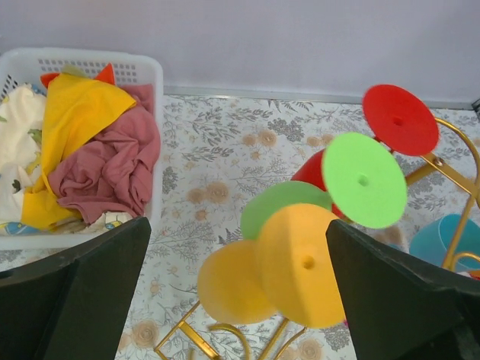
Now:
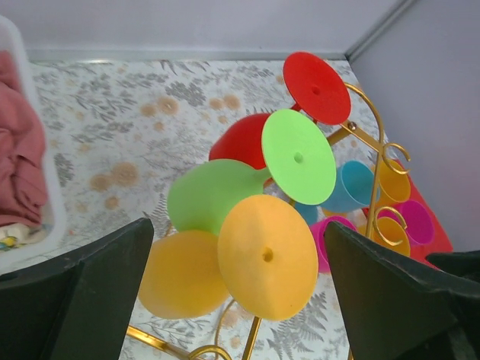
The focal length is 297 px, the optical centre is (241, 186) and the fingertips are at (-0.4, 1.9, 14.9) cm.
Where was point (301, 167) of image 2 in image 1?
[365, 190]
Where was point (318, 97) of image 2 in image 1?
[399, 127]
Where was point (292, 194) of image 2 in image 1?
[349, 214]
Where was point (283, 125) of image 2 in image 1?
[349, 148]
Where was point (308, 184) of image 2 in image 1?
[371, 208]
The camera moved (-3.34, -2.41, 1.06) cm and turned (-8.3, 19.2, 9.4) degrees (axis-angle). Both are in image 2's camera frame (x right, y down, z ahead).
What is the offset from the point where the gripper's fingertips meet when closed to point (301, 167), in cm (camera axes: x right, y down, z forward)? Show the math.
Match in image 1: (365, 190)
Lens distortion: small
Corrected for the turn = (365, 190) rotated by (8.3, -19.2, -9.4) degrees = (256, 137)
Parallax in x = 256 − 301 = -45 px
Pixels from centre = 256 − 241 = 15 px
Depth = (focal length × move right − pixels from centre × move ahead) / parallax = (297 × (-3.34) − 15 × 1.06) / (-45) = (-991.98 − 15.9) / (-45) = -1007.88 / (-45) = 22.4 cm
Right of the camera = (x − centre x) × depth / focal length = (301 − 241) × 22.4 / 297 = 4.5 cm
Down from the camera = (y − centre y) × depth / focal length = (167 − 186) × 22.4 / 297 = -1.4 cm
From the fingertips = (right, down, depth) − fingertips = (4.5, -1.4, 22.4) − (-0.4, 1.9, 14.9) = (4.9, -3.3, 7.5) cm
Would the fingertips close on that exact spot? no
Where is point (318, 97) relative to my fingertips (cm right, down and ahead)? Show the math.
Match in image 1: (399, 127)
Lens distortion: small
Corrected for the turn = (399, 127) rotated by (8.3, -19.2, -9.4) degrees = (277, 73)
Parallax in x = 277 − 318 = -41 px
Pixels from centre = 277 − 241 = 36 px
Depth = (focal length × move right − pixels from centre × move ahead) / parallax = (297 × (-3.34) − 36 × 1.06) / (-41) = (-991.98 − 38.16) / (-41) = -1030.14 / (-41) = 25.1 cm
Right of the camera = (x − centre x) × depth / focal length = (318 − 241) × 25.1 / 297 = 6.5 cm
Down from the camera = (y − centre y) × depth / focal length = (97 − 186) × 25.1 / 297 = -7.5 cm
From the fingertips = (right, down, depth) − fingertips = (6.5, -7.5, 25.1) − (-0.4, 1.9, 14.9) = (6.9, -9.4, 10.2) cm
Would the fingertips close on that exact spot? no
